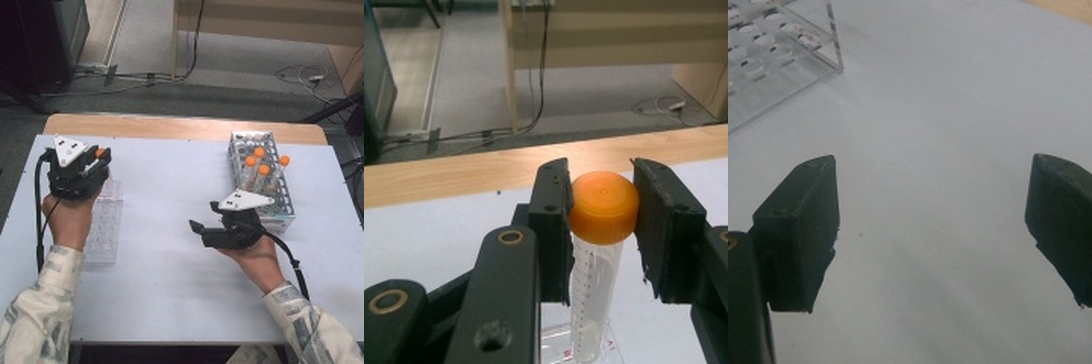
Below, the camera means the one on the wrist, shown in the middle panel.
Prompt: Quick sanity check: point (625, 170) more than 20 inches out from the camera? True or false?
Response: False.

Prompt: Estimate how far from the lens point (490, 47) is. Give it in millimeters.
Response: Close to 2643 millimeters.

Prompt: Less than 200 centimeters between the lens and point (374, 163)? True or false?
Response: True.

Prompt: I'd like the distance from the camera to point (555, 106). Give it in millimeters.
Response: Roughly 1915 millimeters from the viewpoint.

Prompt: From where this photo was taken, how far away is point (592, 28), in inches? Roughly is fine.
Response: Roughly 54 inches.

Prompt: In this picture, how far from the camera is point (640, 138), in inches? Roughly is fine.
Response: Estimated at 19 inches.

